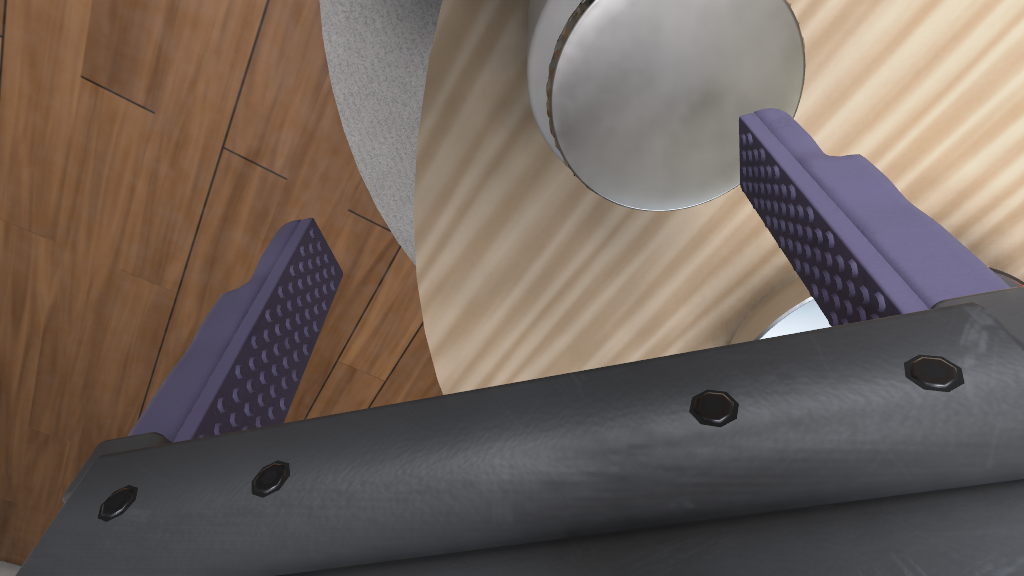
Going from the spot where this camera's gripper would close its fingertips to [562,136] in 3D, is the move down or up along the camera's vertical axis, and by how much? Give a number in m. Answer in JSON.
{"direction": "up", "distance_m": 0.023}

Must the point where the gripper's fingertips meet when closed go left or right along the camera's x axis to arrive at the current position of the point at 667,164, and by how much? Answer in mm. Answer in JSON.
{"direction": "right", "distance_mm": 45}

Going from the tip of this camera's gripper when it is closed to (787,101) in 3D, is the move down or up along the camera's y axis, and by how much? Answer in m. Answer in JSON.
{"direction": "up", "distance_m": 0.031}

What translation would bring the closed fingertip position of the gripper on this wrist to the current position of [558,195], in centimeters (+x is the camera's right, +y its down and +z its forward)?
(2.5, -3.2, 18.5)

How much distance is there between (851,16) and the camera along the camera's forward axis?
0.278m

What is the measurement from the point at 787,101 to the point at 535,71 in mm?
77

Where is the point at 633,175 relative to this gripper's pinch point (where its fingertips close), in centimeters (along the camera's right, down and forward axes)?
(3.5, -1.2, 2.8)

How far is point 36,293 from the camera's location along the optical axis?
4.348 ft

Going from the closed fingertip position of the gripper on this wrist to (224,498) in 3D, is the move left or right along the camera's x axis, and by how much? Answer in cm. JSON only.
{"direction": "left", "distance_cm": 3.6}

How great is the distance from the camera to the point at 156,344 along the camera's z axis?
1404mm

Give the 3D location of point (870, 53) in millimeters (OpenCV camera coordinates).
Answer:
(180, -118, 287)

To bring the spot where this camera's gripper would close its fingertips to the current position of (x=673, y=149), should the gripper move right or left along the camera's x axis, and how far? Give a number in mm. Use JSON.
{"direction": "right", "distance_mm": 46}

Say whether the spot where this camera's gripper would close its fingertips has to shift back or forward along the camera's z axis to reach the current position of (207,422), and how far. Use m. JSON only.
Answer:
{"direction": "back", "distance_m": 0.050}

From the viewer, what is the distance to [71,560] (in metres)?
0.065

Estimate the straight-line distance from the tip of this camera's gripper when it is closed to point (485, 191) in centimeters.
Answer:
18.8

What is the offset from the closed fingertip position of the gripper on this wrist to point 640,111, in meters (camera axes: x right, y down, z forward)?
(0.035, -0.029, 0.017)

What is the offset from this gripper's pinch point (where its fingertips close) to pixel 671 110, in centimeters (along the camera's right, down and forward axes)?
(4.4, -2.9, 1.6)

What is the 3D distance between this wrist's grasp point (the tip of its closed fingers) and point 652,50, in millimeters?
57

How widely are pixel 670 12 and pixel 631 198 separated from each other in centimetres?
5.5

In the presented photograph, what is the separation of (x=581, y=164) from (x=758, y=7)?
2.45 inches
